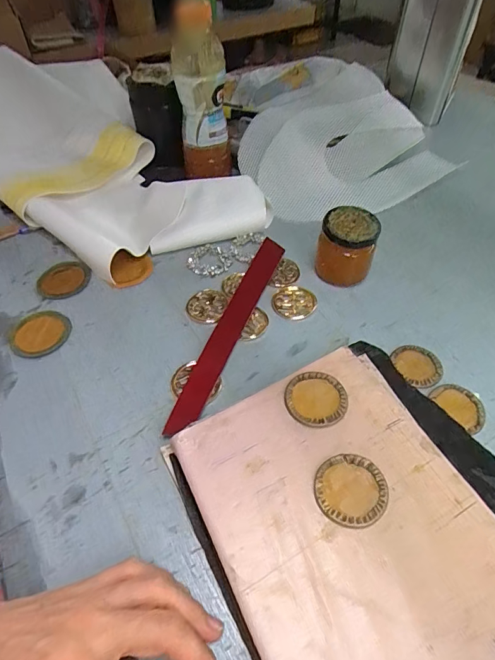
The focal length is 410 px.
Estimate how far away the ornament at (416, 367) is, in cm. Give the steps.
Opposite edges: (400, 346), (434, 385)
Real size ≈ 5.0 cm
Size in the image = √((434 − 400)² + (385 − 346)²) = 52 px
Depth = focal length × real size / size in the image = 410 × 5.0 / 52 = 39.4 cm
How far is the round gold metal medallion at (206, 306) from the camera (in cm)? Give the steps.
Opposite edges: (185, 306), (226, 306)
Real size ≈ 4.4 cm
Size in the image = 226 − 185 = 41 px
Depth = focal length × real size / size in the image = 410 × 4.4 / 41 = 44.0 cm
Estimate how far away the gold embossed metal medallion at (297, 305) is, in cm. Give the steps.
Opposite edges: (271, 303), (317, 303)
Real size ≈ 5.0 cm
Size in the image = 317 − 271 = 46 px
Depth = focal length × real size / size in the image = 410 × 5.0 / 46 = 44.6 cm
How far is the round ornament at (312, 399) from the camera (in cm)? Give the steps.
Opposite edges: (284, 401), (348, 401)
Real size ≈ 5.0 cm
Size in the image = 348 − 284 = 64 px
Depth = focal length × real size / size in the image = 410 × 5.0 / 64 = 32.0 cm
